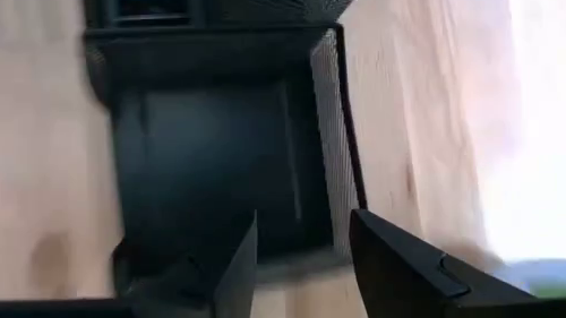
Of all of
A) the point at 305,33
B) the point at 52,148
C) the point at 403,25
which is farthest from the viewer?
the point at 403,25

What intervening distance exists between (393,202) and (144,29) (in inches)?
6.37

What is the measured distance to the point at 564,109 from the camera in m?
0.254

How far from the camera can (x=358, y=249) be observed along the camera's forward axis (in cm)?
9.6

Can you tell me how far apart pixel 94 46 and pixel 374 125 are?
152mm

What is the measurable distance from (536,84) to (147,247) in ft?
0.867

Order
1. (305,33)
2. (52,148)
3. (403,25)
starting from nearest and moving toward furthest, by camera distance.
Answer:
(52,148)
(305,33)
(403,25)

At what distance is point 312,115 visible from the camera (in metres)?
0.201

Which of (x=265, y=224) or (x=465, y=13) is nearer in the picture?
(x=265, y=224)

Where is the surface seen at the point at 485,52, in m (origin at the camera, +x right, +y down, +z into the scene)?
(0.132, -0.069, 0.240)

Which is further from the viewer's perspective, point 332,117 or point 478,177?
point 478,177

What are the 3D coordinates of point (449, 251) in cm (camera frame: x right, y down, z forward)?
(10.2, 5.6, 22.4)

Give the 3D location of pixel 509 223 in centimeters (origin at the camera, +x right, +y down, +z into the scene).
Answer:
(14.6, 4.1, 23.6)

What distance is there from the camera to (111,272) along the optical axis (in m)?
0.174

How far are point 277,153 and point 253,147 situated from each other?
1.4 centimetres

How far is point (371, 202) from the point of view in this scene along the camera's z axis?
21.2 centimetres

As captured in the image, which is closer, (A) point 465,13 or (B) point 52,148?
(B) point 52,148

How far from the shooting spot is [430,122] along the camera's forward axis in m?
0.226

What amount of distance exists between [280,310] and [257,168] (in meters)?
0.077

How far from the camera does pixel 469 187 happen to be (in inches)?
9.06

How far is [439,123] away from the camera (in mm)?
227

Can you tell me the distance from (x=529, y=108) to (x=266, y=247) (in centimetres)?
19.9

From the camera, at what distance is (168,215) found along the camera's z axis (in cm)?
17.7
